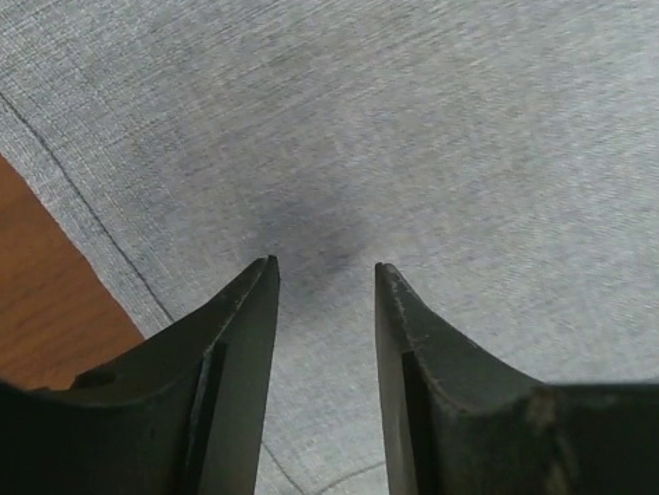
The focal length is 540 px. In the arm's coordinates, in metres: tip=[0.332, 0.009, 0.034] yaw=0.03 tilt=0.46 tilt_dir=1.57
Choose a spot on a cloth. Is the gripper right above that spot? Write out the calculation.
Cloth: at (492, 71)
Going straight down, the gripper lands at: (326, 237)
Gap right in the image ~ 0.047 m
Gap up in the image ~ 0.052 m
Image right, in the arm's axes = (cos(yaw), sin(yaw)) = (cos(0.03), sin(0.03)) = (1.000, 0.030)
Image up, in the arm's axes = (-sin(yaw), cos(yaw)) = (-0.030, 1.000)
Move = gap right * image right + gap up * image up = 0.047 * (1.000, 0.030) + 0.052 * (-0.030, 1.000) = (0.045, 0.053) m
Target = tip + move = (0.332, 0.009) + (0.045, 0.053) = (0.377, 0.062) m
Length of the move = sqrt(0.045**2 + 0.053**2) = 0.070 m
Lined up (within 0.02 m)? 0.070 >= 0.02, so no
